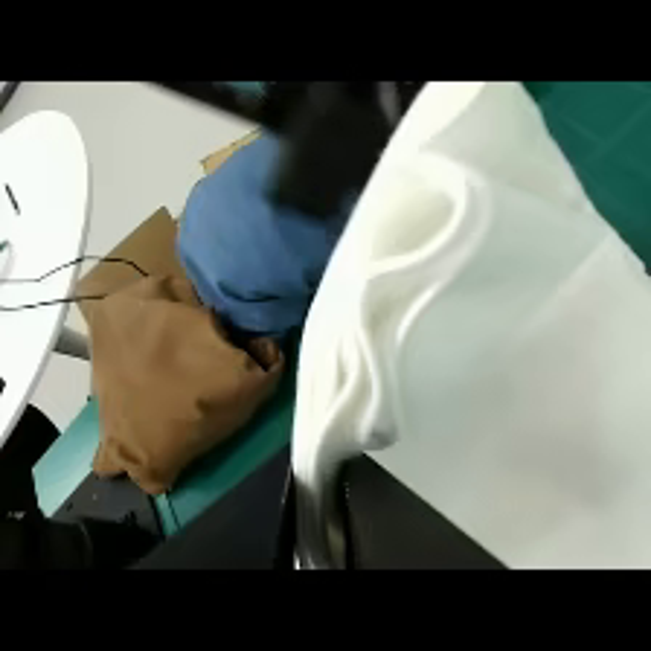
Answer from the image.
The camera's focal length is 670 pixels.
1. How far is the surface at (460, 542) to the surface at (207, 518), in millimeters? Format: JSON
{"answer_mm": 44}
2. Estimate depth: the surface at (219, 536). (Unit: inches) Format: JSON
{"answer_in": 4.5}
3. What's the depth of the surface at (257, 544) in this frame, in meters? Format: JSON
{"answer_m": 0.111}
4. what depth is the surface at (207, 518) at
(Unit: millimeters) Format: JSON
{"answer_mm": 119}
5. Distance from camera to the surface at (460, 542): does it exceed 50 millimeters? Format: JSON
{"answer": true}
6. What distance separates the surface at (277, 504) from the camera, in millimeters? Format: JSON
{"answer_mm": 128}
